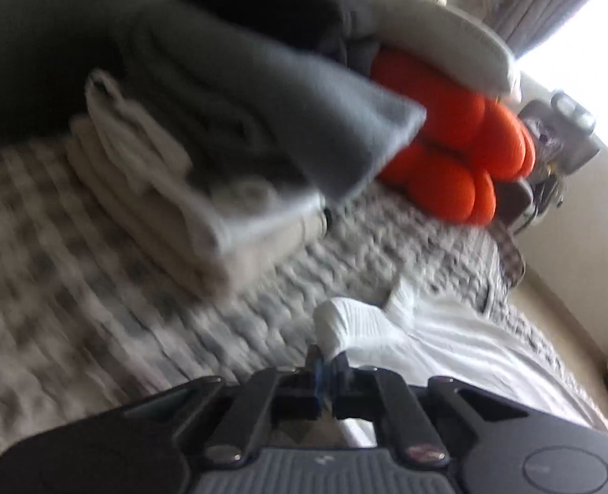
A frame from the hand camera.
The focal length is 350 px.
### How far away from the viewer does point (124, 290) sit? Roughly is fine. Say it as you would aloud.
Seven inches.

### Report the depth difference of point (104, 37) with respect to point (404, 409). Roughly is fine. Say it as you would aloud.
Six inches.

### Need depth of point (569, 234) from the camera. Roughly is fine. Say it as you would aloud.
Seventy inches.

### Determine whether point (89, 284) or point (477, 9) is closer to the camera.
Point (89, 284).

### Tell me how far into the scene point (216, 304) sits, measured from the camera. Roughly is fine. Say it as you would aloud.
Nine inches.

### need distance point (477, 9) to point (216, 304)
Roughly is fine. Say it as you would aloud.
Eighty-nine inches.

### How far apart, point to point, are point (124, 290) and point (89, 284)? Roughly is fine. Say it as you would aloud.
One inch.

